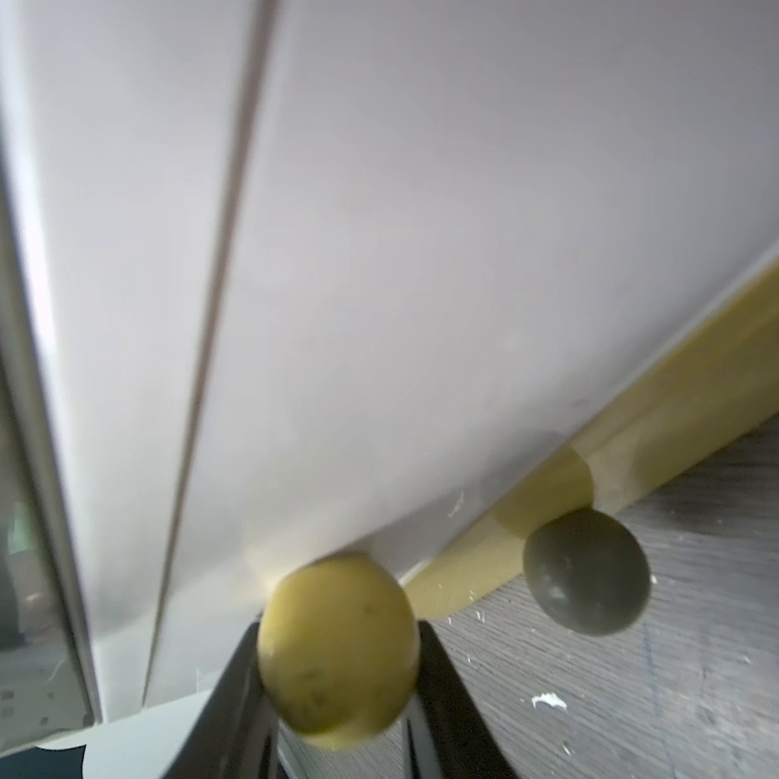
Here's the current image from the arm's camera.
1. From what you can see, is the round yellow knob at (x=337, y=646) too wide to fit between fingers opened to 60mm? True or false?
false
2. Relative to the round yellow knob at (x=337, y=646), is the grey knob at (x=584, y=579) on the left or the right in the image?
right
